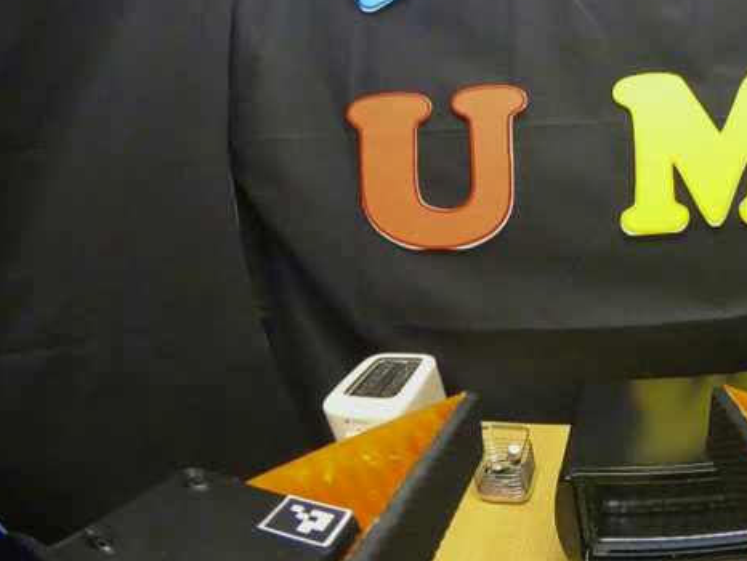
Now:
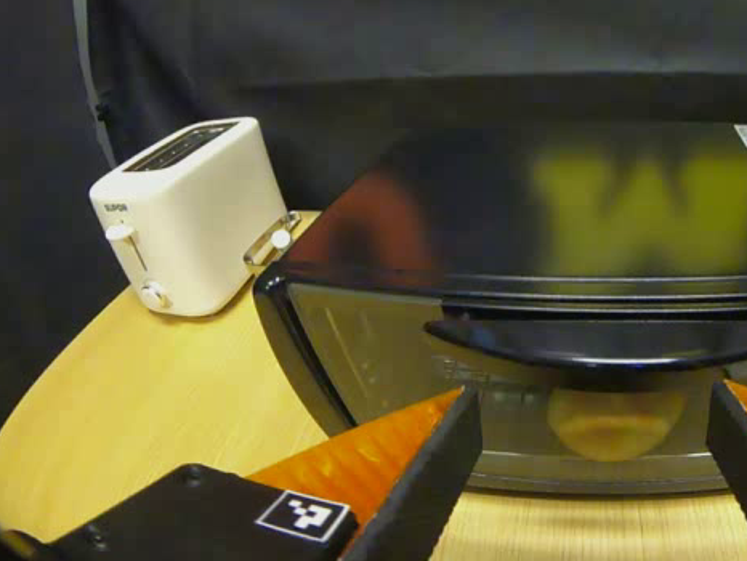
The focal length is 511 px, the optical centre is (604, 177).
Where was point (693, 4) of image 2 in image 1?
[743, 265]
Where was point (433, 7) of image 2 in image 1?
[560, 276]
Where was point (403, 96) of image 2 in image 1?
[540, 339]
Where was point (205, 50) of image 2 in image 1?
[370, 295]
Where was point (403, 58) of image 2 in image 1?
[539, 312]
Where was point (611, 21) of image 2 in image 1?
[688, 283]
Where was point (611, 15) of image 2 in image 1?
[687, 279]
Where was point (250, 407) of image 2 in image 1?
[472, 550]
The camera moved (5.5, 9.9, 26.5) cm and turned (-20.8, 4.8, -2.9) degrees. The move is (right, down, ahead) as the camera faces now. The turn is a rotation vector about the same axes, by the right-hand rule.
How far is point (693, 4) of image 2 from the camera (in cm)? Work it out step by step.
In image 1: (743, 265)
Lens distortion: too large to triangulate
Depth by eye: about 53.8 cm
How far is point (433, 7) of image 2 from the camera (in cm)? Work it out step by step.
In image 1: (560, 276)
Lens distortion: too large to triangulate
Depth by eye: about 51.6 cm
